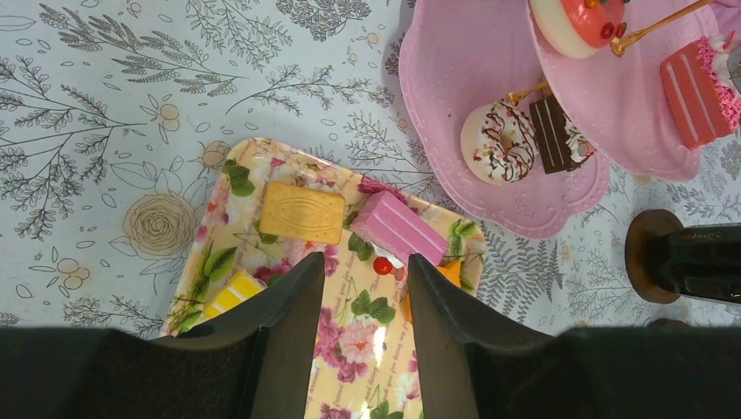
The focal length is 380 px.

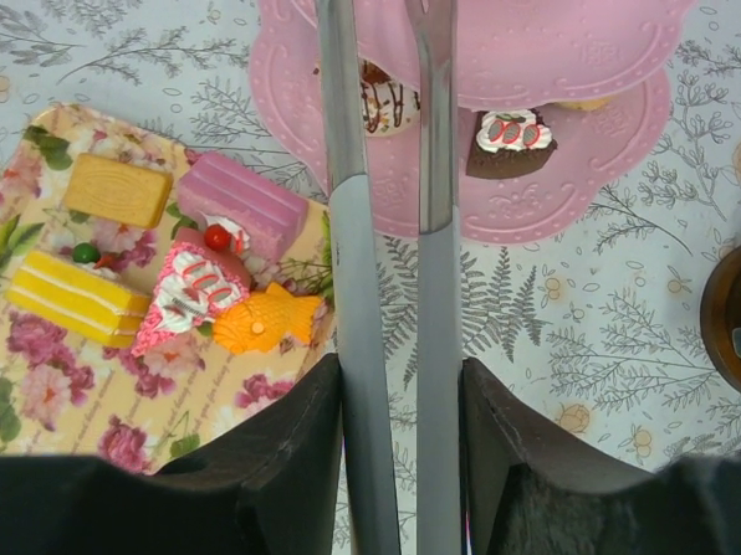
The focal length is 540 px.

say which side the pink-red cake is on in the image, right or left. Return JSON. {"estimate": "left"}
